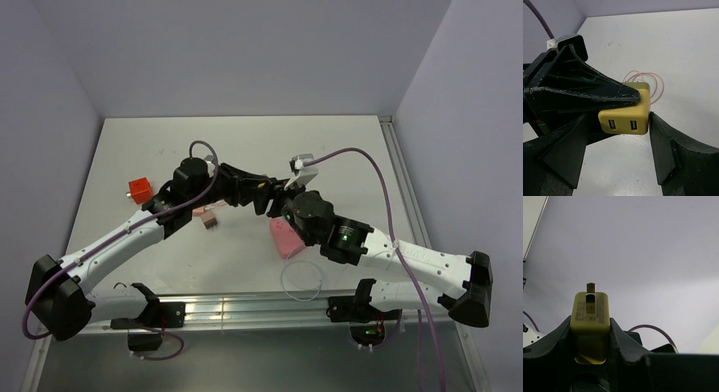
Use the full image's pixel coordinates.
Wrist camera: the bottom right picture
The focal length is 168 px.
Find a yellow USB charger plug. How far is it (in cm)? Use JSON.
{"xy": [590, 320], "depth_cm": 11.4}
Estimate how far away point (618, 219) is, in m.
0.63
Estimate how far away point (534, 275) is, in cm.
71.3
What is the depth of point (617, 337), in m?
0.10
